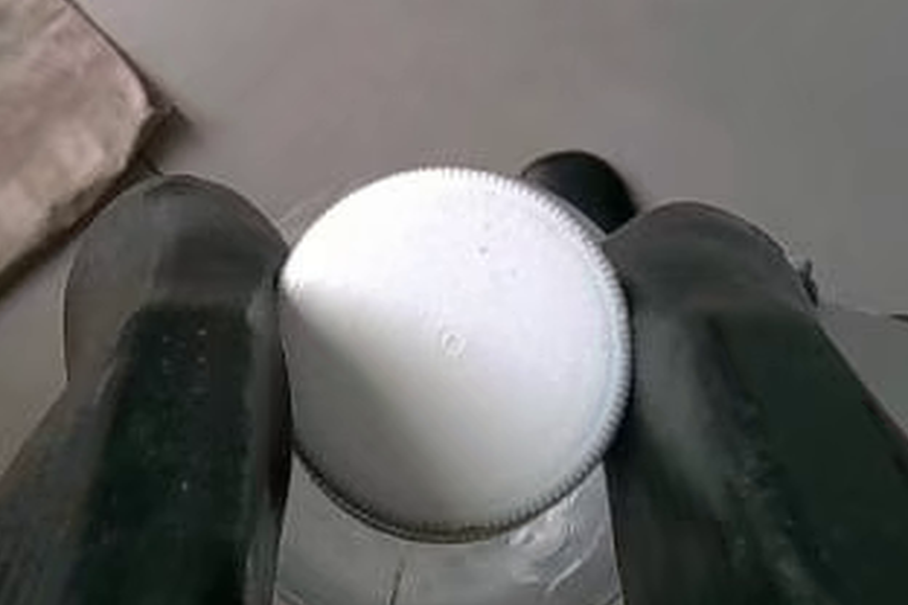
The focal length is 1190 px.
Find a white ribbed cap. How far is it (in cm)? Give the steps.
Pixel: (455, 318)
Edges: (434, 169), (480, 532)
Span in the image = sqrt((480 - 434)**2 + (532 - 169)**2) = 366 px
True span ~ 2.6 cm
Distance from the camera = focal length * true span / span in the image = 1190 * 2.6 / 366 = 8.5 cm
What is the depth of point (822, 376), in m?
0.071
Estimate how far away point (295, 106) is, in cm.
65.9
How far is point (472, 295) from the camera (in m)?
0.085
